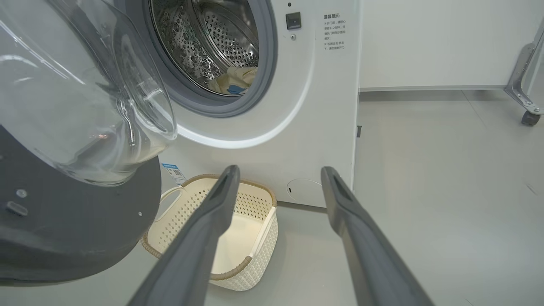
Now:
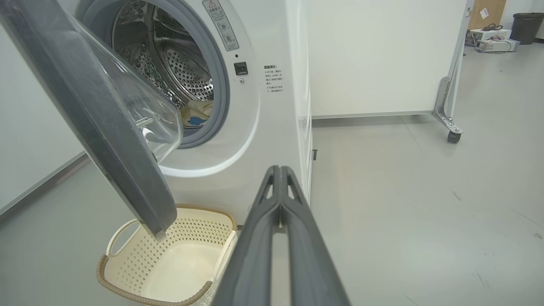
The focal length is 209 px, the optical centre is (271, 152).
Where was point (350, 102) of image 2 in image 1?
[405, 73]
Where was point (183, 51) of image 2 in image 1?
[222, 12]
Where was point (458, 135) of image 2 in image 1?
[536, 116]
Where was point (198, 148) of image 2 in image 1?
[237, 118]
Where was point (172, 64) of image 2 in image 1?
[211, 29]
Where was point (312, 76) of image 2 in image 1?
[362, 42]
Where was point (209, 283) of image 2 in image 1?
[248, 258]
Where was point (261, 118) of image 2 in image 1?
[312, 83]
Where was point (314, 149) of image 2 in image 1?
[359, 125]
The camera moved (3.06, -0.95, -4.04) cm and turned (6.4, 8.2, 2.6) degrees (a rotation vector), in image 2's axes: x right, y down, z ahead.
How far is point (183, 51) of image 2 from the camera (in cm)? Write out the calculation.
In image 1: (222, 12)
Lens distortion: small
Corrected for the turn = (222, 12) rotated by (-6.4, -8.2, -2.6) degrees = (188, 41)
Parallax in y = 41 - 51 = -10 px
Pixels from centre = 41 - 152 = -111 px
Depth = (focal length * move down - pixels from centre * move ahead) / parallax = (209 * (-0.95) - (-111) * (-4.04)) / (-10) = (-198.55 - 448.44) / (-10) = -646.99 / (-10) = 64.7 cm
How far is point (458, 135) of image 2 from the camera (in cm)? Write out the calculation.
In image 1: (536, 116)
Lens distortion: too large to triangulate
Depth by eye ≈ 78.8 cm
